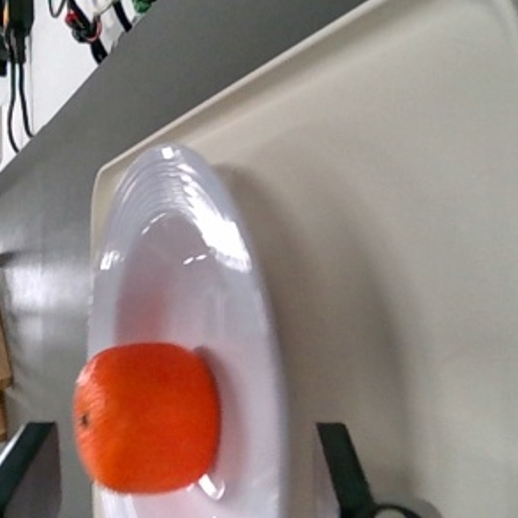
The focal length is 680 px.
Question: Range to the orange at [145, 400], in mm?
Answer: 295 mm

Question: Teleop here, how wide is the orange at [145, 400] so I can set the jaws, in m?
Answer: 0.065 m

